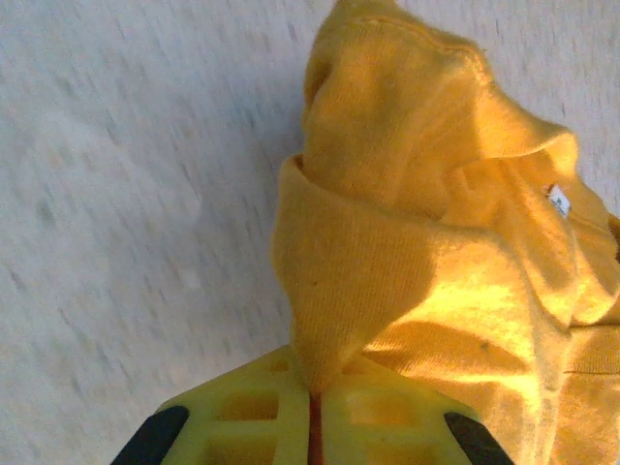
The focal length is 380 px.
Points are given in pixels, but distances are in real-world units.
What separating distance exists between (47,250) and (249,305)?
0.228ft

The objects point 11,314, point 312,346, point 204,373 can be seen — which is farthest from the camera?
point 204,373

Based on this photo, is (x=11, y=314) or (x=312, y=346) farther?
(x=11, y=314)

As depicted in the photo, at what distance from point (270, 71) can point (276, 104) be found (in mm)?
13

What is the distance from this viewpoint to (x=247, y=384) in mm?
72

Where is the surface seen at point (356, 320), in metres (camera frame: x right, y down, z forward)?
(0.009, 0.017, 0.073)

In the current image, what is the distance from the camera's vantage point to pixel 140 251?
0.429 feet

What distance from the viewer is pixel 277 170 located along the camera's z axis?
0.151m

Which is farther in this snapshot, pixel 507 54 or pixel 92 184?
pixel 507 54

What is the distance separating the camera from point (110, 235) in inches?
5.01

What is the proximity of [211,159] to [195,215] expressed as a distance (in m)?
0.022

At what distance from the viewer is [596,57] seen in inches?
9.24

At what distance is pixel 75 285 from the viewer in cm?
12.3

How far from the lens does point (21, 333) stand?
117 millimetres

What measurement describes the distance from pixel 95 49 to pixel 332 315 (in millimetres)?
123

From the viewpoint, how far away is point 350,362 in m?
0.082

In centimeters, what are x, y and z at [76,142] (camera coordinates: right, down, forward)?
(-7.8, -3.0, 12.4)

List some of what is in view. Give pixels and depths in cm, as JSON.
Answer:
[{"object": "t-shirt", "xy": [388, 253], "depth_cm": 7.5}]
